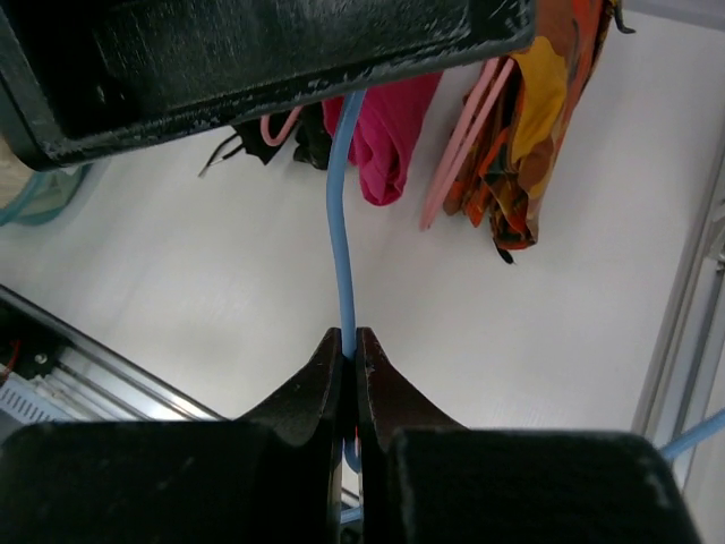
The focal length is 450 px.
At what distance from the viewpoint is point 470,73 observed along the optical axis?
0.592 metres

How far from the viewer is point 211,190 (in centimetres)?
61.6

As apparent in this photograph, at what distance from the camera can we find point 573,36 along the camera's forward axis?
10.39 inches

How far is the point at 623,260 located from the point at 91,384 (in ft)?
2.202

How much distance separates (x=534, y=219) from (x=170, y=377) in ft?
1.520

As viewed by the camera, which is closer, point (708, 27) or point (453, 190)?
point (453, 190)

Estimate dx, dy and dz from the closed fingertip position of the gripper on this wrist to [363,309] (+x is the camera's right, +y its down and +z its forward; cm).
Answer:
(0.5, 2.1, 38.7)

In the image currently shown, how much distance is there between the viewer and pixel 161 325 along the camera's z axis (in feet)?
1.894

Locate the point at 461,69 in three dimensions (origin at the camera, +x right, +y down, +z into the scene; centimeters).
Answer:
(13.4, -27.8, 59.5)

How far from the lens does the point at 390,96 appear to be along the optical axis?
1.140 ft

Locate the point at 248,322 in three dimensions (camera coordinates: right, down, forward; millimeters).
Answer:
(-143, 59, 558)

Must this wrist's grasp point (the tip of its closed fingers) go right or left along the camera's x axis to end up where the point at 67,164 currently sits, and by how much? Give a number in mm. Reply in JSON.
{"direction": "left", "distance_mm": 40}

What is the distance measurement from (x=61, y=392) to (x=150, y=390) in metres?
0.128

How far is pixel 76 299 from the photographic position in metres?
0.610

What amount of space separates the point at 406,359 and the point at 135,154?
1.633 ft

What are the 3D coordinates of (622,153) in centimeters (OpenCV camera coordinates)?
(31.4, -14.7, 53.0)

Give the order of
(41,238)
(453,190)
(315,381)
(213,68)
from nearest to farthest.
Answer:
(213,68)
(315,381)
(453,190)
(41,238)

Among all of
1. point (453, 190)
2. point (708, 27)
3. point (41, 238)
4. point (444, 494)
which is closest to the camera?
point (444, 494)

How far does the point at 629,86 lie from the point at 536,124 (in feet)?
1.318

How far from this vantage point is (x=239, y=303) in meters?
0.566

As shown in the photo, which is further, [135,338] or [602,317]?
[135,338]

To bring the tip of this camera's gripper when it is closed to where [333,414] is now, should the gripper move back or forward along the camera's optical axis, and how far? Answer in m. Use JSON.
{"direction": "back", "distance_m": 0.067}

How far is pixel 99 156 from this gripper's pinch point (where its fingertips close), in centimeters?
9.8

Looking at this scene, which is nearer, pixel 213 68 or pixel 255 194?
pixel 213 68

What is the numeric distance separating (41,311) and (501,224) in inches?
24.33

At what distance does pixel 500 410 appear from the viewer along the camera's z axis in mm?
482

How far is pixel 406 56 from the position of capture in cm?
6.8
